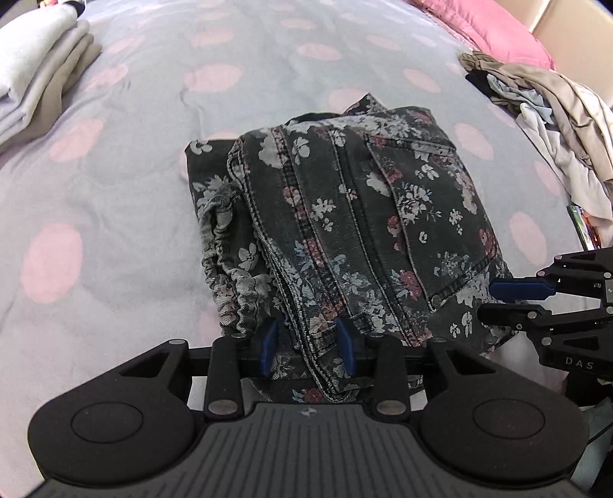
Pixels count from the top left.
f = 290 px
- the point at (400,149) ↔ the lilac bedspread located at (115,199) distance: 23.5 centimeters
- estimated depth of the point at (244,302): 15.4 centimeters
- camera-to-lilac bedspread located at (115,199) distance: 19.2 centimeters
- the point at (400,149) camera range: 20.4 centimeters
